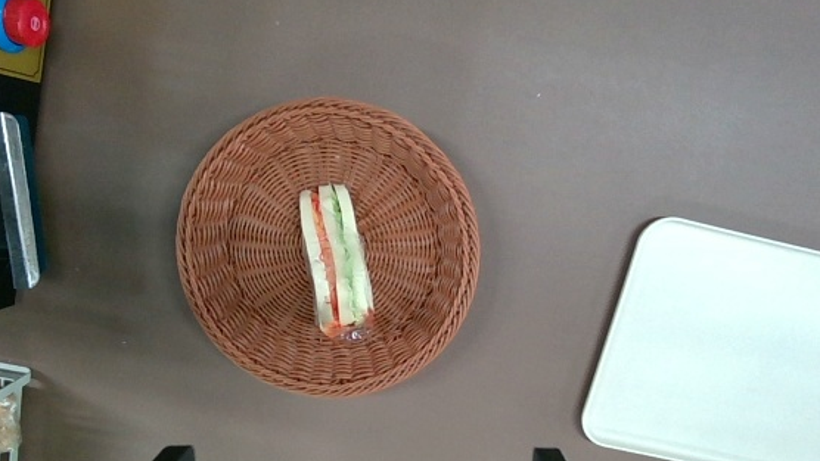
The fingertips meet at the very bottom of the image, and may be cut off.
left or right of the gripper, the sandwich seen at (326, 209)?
Looks like left.

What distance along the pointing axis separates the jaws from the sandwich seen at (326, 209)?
15.5 in along the approach axis.

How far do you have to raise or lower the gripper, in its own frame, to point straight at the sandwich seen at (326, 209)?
It's 1.9 in up in the gripper's frame.

